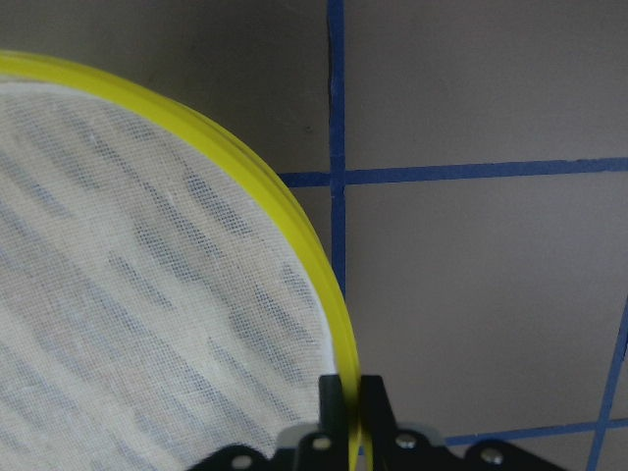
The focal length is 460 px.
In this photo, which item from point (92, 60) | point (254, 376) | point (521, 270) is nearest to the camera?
point (254, 376)

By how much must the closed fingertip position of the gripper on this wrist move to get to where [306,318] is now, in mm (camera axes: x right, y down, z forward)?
(-15, -26, 15)

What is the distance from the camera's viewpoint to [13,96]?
165mm

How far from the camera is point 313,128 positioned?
0.29 meters

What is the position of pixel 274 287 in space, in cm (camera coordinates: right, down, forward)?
(-1.6, 2.0, 17.9)

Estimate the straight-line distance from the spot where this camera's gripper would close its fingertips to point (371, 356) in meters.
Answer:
0.20

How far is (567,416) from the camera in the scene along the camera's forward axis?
394 millimetres

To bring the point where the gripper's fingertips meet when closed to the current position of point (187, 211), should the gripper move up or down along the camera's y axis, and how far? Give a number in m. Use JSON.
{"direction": "up", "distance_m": 0.067}

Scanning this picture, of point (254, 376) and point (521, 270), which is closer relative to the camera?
point (254, 376)

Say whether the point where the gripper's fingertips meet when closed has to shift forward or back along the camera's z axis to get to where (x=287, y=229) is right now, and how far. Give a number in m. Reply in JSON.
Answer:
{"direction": "back", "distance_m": 0.020}

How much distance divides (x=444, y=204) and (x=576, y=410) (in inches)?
9.15

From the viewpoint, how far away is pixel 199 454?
0.21 metres

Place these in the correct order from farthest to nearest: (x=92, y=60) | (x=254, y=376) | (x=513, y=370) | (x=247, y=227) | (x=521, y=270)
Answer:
1. (x=513, y=370)
2. (x=521, y=270)
3. (x=92, y=60)
4. (x=254, y=376)
5. (x=247, y=227)

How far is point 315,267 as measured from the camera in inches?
5.62

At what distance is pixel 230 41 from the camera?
0.27 m

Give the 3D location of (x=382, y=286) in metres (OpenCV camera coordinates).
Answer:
(0.048, 0.037, 0.334)

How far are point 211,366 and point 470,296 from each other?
0.22 metres

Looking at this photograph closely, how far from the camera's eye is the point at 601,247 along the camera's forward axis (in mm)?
340

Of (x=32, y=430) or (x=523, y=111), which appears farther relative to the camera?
(x=523, y=111)

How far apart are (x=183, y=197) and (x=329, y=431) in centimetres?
10.8

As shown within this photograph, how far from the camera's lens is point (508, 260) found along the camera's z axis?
33.7 cm

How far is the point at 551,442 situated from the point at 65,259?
0.41 metres

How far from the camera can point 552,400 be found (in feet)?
1.27

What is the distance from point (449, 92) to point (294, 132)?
0.10 m

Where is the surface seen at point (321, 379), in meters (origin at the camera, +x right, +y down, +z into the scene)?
(0.002, 0.049, 0.156)

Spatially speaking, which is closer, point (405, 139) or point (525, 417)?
point (405, 139)

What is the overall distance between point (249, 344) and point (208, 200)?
0.208ft
